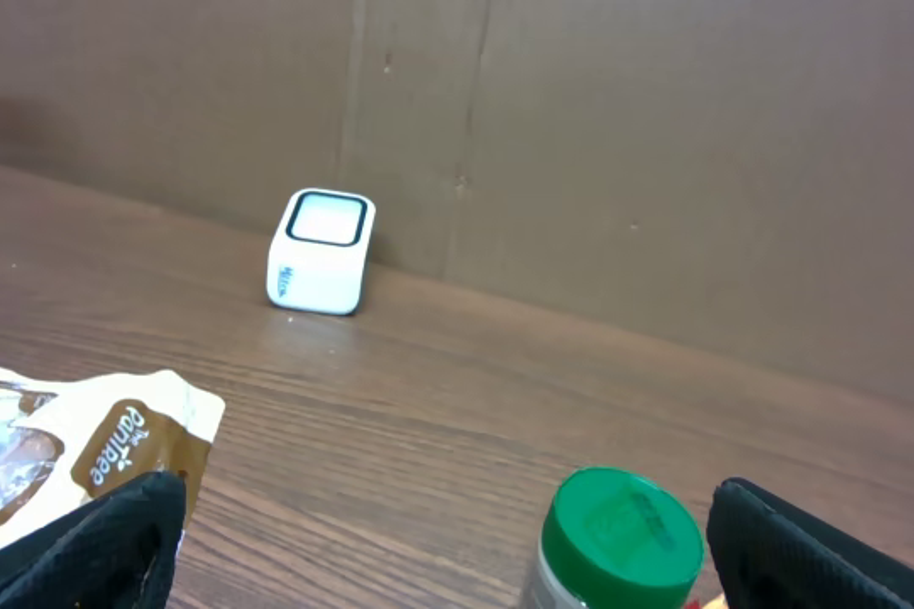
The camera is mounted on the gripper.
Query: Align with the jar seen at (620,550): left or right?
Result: right
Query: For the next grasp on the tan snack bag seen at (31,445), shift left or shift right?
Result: left
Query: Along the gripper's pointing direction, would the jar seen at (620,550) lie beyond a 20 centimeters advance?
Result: no
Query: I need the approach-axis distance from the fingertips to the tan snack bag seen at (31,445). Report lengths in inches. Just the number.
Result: 6.2
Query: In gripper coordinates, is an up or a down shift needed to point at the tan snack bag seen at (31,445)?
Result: down
